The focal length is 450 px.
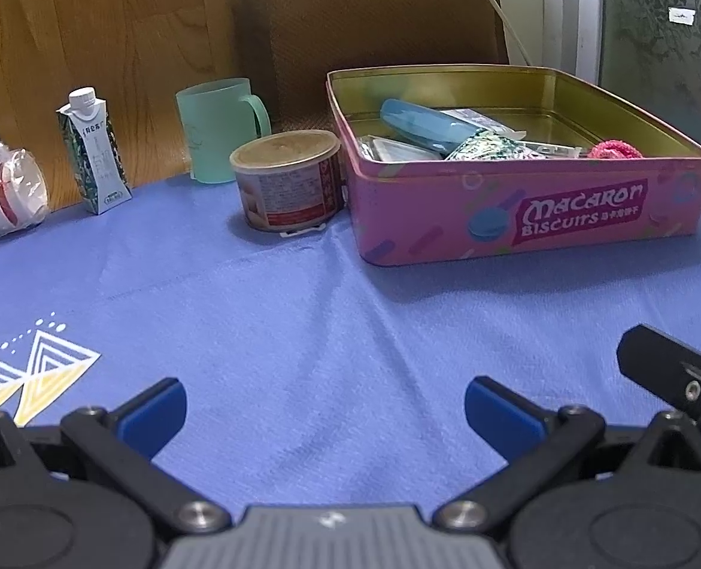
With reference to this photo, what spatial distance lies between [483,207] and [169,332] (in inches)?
7.90

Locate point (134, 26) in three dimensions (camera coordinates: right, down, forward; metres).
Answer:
(-0.248, -0.301, 0.406)

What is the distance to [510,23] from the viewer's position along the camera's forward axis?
561 mm

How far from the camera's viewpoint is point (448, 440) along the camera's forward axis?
0.178 m

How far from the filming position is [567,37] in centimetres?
53.9

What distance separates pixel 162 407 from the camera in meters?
0.109

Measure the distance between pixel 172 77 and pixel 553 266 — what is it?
0.460 m

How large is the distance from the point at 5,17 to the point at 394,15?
18.97 inches

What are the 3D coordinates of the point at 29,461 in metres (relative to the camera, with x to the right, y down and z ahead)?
(-0.060, 0.034, 0.062)

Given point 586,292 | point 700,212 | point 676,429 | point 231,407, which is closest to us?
point 676,429

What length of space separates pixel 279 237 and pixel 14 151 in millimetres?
348

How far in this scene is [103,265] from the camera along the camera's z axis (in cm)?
31.1

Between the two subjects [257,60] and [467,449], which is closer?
[467,449]

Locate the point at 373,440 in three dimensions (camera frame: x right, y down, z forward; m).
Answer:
(0.010, 0.067, 0.182)

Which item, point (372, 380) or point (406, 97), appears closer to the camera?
point (372, 380)

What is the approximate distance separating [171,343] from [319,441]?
10.9cm

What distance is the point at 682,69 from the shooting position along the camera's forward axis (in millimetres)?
384

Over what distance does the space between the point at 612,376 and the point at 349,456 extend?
0.138 metres

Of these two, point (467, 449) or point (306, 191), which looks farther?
point (306, 191)

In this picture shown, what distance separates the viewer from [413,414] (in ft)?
0.624

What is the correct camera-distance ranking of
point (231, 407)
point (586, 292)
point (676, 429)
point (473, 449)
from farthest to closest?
point (586, 292) → point (231, 407) → point (473, 449) → point (676, 429)

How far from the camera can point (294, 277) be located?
0.905 feet

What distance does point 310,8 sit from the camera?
17.32 inches
